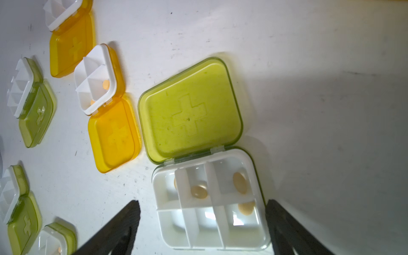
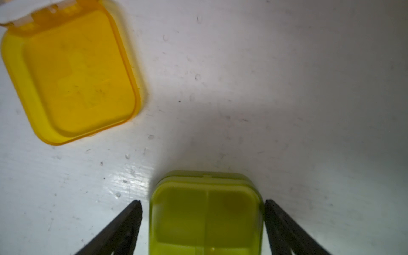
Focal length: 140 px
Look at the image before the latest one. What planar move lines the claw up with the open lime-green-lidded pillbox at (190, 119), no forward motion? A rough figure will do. left by 1 cm, then up by 3 cm
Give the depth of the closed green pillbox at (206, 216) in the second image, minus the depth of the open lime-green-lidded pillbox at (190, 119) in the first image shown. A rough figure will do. -5 cm
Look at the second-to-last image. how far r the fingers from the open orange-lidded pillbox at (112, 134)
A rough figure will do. approximately 15 cm
